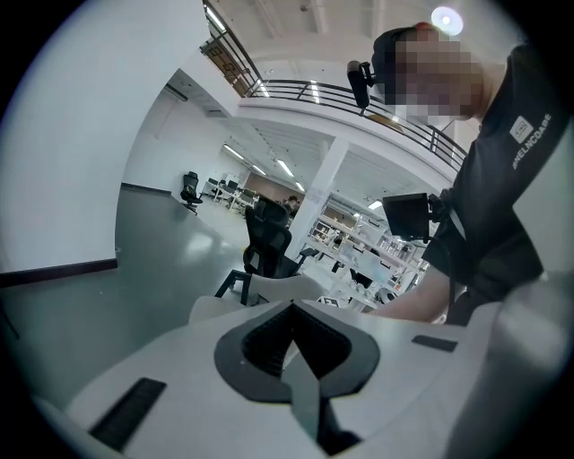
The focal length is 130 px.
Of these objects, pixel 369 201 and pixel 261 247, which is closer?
pixel 261 247

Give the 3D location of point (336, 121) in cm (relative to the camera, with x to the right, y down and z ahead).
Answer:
(70.8, -166.3, 164.2)

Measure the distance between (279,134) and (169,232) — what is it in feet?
10.02

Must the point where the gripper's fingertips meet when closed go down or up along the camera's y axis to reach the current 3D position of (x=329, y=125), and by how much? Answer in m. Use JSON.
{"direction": "up", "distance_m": 1.644}

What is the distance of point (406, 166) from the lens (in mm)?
1423

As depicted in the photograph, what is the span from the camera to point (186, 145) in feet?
8.54

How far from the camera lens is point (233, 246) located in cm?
240.0

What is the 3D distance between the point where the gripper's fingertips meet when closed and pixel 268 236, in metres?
0.94

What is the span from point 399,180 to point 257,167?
441.0 centimetres

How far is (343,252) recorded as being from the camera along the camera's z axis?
1770 millimetres

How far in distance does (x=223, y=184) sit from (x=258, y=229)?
4.70 m

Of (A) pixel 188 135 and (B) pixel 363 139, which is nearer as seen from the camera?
(B) pixel 363 139

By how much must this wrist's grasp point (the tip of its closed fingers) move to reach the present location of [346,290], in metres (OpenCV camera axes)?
(0.827, 0.816, 1.698)

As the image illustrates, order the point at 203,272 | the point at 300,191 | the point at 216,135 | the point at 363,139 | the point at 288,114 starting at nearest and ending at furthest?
the point at 203,272 < the point at 363,139 < the point at 288,114 < the point at 216,135 < the point at 300,191

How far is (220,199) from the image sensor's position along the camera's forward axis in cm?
515.5

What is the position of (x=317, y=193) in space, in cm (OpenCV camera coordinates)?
(37.9, -53.5, 181.3)

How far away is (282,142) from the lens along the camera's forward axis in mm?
3195

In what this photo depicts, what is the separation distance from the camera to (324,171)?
5.815 ft

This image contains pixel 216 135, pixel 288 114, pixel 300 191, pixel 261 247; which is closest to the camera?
pixel 261 247

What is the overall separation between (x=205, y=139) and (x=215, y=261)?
136.84 inches

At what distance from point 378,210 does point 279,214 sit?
342.5 centimetres

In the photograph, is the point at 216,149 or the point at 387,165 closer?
the point at 387,165

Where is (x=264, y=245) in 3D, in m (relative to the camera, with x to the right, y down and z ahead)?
(-0.214, 0.114, 1.122)

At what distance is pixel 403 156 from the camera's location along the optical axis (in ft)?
4.67

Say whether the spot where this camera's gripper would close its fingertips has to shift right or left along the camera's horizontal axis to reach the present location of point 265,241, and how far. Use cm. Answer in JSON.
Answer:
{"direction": "left", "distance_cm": 21.0}

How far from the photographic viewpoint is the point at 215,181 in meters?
4.70

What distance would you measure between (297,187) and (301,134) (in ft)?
9.15
